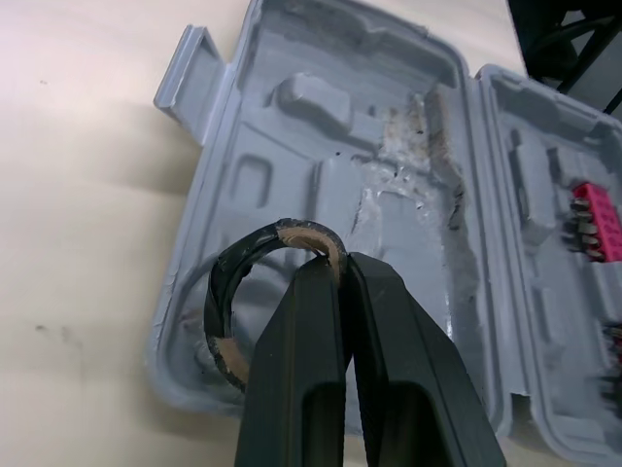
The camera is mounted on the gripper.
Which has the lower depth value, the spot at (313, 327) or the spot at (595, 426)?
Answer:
the spot at (313, 327)
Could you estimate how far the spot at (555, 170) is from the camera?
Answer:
Estimated at 20.6cm.
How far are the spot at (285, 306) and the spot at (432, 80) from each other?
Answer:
Close to 18.3cm.
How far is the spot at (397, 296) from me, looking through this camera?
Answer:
Around 7.4cm.
